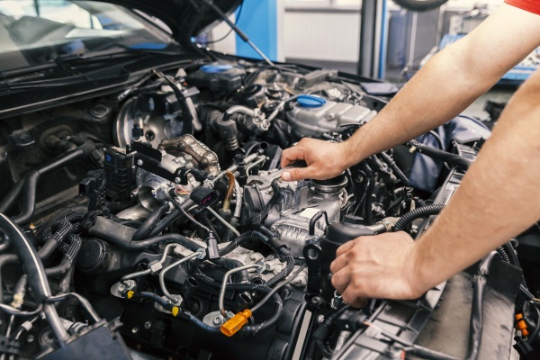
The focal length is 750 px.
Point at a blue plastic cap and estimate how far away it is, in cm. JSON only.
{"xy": [215, 68], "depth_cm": 186.4}
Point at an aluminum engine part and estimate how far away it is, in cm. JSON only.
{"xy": [297, 208], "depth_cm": 143.5}
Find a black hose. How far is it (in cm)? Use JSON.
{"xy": [127, 237], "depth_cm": 130.3}
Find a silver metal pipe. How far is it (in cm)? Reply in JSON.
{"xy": [225, 284], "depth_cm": 118.1}
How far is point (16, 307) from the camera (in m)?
1.076
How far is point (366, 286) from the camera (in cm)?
105.2
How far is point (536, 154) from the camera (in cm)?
93.5
